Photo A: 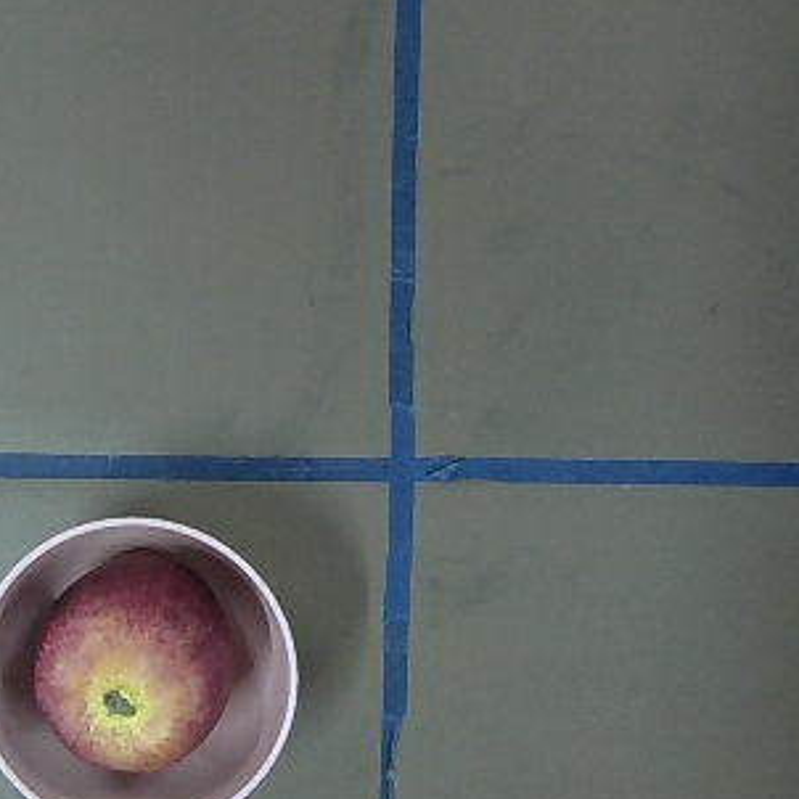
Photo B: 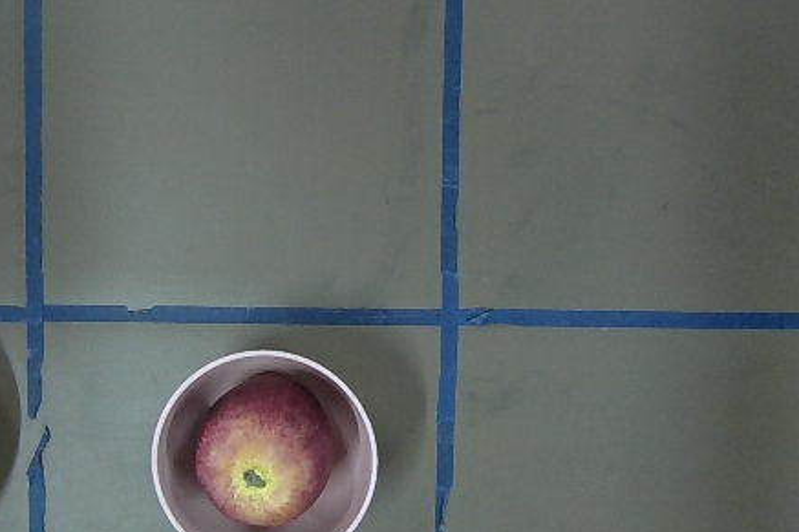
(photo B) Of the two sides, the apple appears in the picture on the left.
